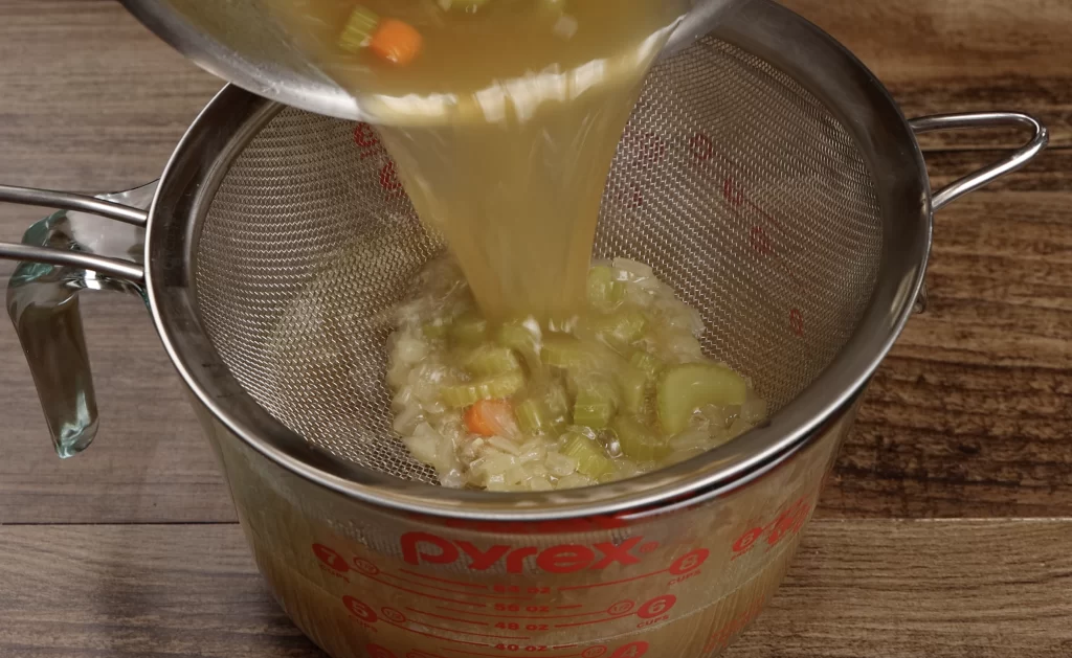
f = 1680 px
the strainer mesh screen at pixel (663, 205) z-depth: 49 cm
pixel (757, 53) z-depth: 45 cm
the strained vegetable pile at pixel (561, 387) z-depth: 44 cm
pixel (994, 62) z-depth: 55 cm
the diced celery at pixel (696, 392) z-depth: 44 cm
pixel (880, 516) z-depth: 44 cm
